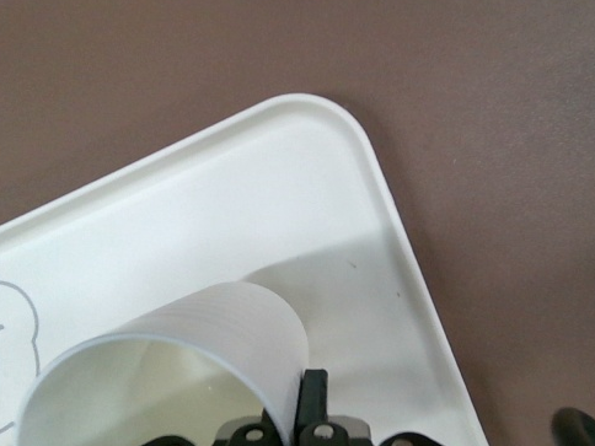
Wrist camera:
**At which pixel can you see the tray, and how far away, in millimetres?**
(242, 194), 214 millimeters

